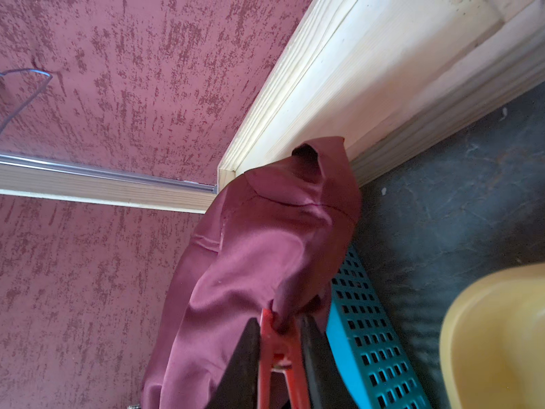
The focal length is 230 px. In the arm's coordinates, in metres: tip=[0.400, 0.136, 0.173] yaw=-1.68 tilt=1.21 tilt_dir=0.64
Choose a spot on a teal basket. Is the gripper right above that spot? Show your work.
Teal basket: pixel (374, 365)
Spot straight below the gripper: (469, 307)
Gap right in the picture ≈ -0.035 m
Gap up in the picture ≈ -0.035 m
Picture right, in the arm's axes = (cos(yaw), sin(yaw)) = (cos(-1.68), sin(-1.68)) = (-0.109, -0.994)
Picture up, in the arm's axes = (-sin(yaw), cos(yaw)) = (0.994, -0.109)
Move = gap right * picture right + gap up * picture up = -0.035 * (-0.109, -0.994) + (-0.035) * (0.994, -0.109) = (-0.031, 0.039) m
Target = tip + move = (0.400, 0.136) + (-0.031, 0.039) = (0.369, 0.175) m
Length of the move = sqrt((-0.031)^2 + 0.039^2) = 0.050 m
Lined up (within 0.02 m)? 0.050 >= 0.02, so no
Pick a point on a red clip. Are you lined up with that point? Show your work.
Red clip: pixel (280, 351)
Spot straight below the gripper: (469, 307)
Gap right in the picture ≈ 0.016 m, after correcting for the viewing angle (in raw pixels, the point is left of the landing spot)
Gap up in the picture ≈ -0.002 m
Picture right, in the arm's axes = (cos(yaw), sin(yaw)) = (cos(-1.68), sin(-1.68)) = (-0.109, -0.994)
Picture up, in the arm's axes = (-sin(yaw), cos(yaw)) = (0.994, -0.109)
Move = gap right * picture right + gap up * picture up = 0.016 * (-0.109, -0.994) + (-0.002) * (0.994, -0.109) = (-0.004, -0.016) m
Target = tip + move = (0.400, 0.136) + (-0.004, -0.016) = (0.396, 0.120) m
Length of the move = sqrt((-0.004)^2 + (-0.016)^2) = 0.016 m
Lined up (within 0.02 m)? 0.016 < 0.02, so yes
